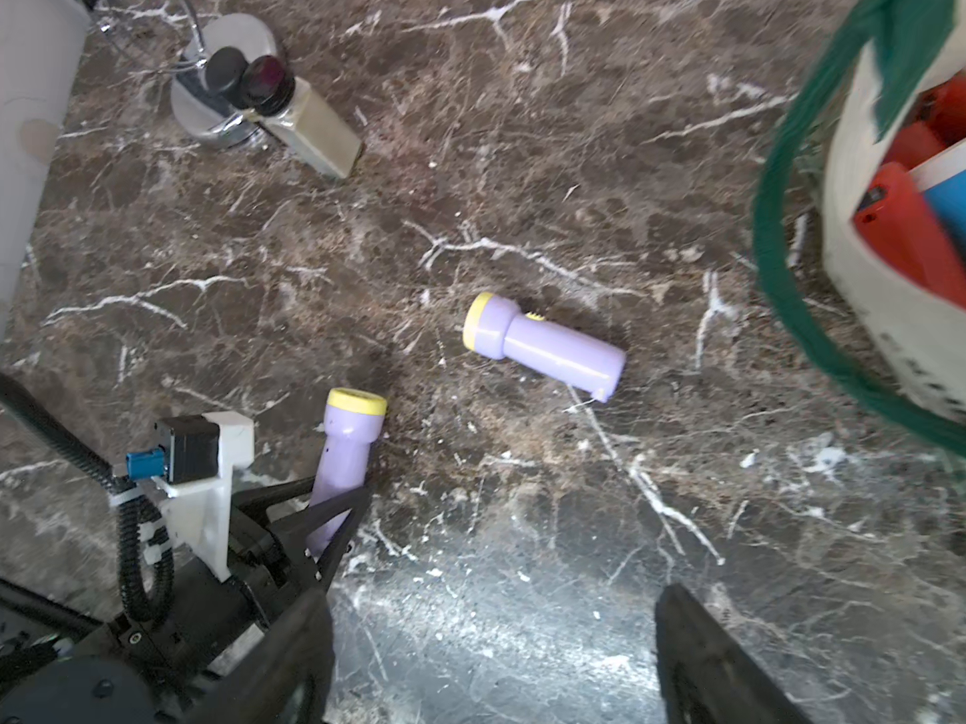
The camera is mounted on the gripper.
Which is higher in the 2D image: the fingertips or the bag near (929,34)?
the bag near (929,34)
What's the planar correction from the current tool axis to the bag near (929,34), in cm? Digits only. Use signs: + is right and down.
13, -11
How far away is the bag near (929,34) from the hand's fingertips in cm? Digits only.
20
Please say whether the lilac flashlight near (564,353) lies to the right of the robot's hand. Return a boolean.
true
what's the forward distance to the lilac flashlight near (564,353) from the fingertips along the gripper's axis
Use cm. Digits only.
23
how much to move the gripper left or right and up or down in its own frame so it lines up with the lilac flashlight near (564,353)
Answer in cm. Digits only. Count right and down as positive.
5, 5
